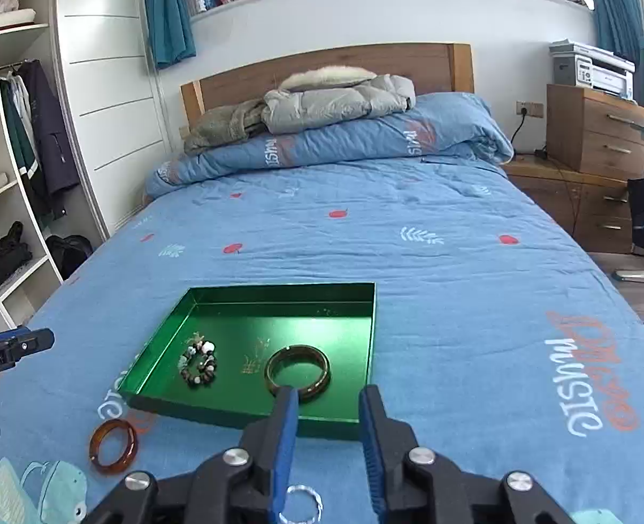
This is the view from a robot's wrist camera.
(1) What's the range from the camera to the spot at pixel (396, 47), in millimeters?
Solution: ~1372mm
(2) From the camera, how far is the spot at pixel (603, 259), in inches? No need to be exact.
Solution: ~50in
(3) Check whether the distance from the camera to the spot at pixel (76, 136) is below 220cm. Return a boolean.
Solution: True
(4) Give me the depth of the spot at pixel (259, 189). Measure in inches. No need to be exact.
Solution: ~42in
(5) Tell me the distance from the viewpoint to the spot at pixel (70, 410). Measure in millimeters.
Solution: ~341mm
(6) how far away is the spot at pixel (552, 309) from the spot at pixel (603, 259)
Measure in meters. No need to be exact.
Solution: ~1.46m
